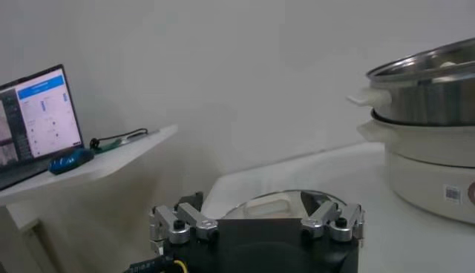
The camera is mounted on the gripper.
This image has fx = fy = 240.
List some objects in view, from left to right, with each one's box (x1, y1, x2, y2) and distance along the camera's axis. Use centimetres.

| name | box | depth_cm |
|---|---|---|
| laptop | [0, 65, 83, 190] | 70.9 |
| blue computer mouse | [48, 148, 94, 174] | 45.4 |
| stainless steel steamer pot | [348, 39, 475, 126] | 29.1 |
| white electric cooker | [348, 39, 475, 223] | 31.2 |

